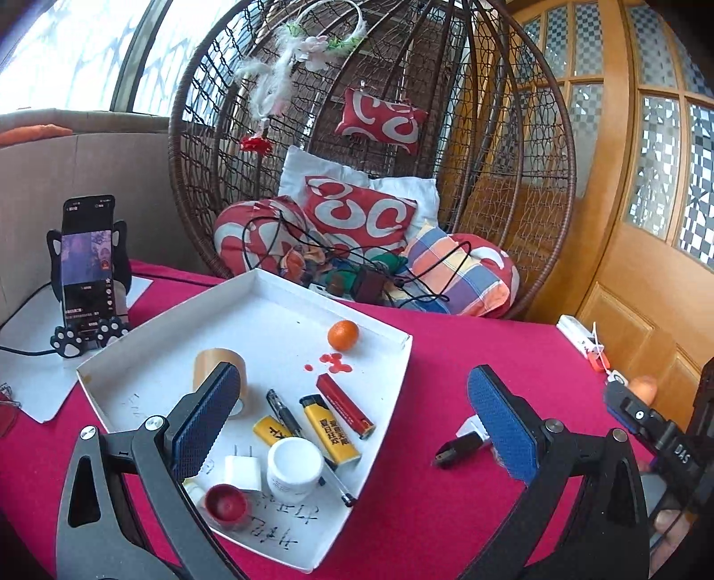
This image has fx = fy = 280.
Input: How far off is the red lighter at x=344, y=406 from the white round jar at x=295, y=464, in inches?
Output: About 4.3 inches.
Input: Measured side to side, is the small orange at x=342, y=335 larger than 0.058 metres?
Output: No.
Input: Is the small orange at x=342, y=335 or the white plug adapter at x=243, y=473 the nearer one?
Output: The white plug adapter.
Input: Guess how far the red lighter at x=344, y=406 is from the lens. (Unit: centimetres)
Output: About 25.2 centimetres.
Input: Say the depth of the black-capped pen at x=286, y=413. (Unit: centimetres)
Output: About 22.4 centimetres.
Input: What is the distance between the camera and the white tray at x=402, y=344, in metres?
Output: About 0.356 metres.
